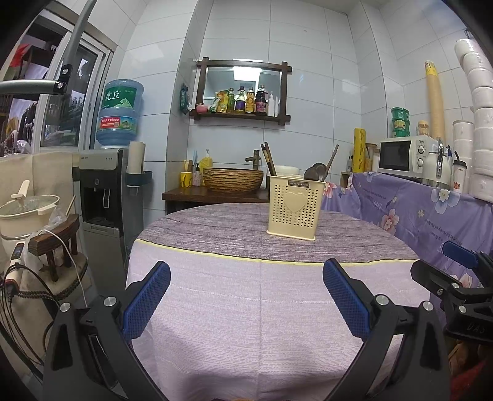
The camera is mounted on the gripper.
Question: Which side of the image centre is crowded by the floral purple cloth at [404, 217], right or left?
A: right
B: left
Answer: A

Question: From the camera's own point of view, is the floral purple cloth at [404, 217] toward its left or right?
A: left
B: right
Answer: B

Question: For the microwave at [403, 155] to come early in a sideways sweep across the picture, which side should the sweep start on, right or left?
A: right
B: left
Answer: A

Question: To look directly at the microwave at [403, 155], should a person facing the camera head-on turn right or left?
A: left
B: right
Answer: A

